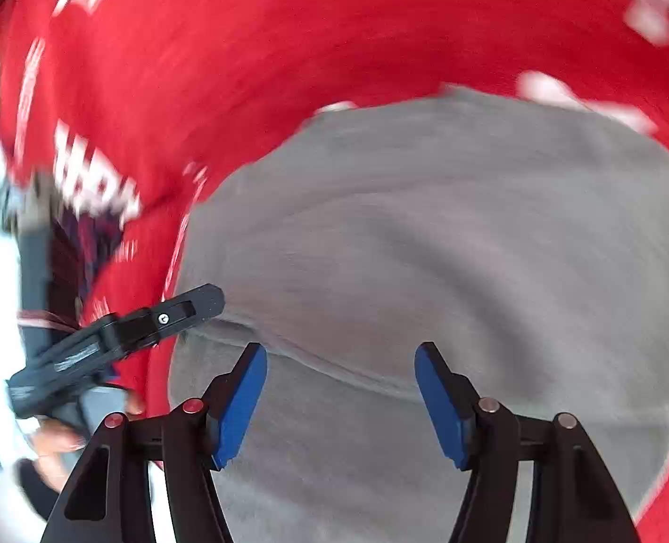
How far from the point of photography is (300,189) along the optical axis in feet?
0.786

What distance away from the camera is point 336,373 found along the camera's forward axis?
0.572 feet

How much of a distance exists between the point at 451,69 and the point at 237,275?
256mm

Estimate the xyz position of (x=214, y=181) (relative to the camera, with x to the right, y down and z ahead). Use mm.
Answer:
(-174, -131, 384)

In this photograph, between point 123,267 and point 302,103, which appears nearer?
point 302,103

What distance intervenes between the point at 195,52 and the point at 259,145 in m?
0.152

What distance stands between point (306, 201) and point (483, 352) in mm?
170

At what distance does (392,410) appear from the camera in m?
0.159

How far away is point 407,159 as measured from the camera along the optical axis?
19.6 cm

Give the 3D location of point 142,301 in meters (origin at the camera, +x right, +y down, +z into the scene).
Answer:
(-0.342, 0.053, 0.436)

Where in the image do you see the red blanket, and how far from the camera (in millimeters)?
(253,47), 188 millimeters

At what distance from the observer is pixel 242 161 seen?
1.160ft

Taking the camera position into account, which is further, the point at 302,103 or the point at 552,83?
the point at 302,103

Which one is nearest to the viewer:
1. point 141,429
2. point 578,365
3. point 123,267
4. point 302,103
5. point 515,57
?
point 141,429

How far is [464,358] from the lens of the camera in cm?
15.4

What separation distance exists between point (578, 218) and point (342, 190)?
17.3cm

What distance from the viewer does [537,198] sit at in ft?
0.493

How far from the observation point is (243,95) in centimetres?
24.6
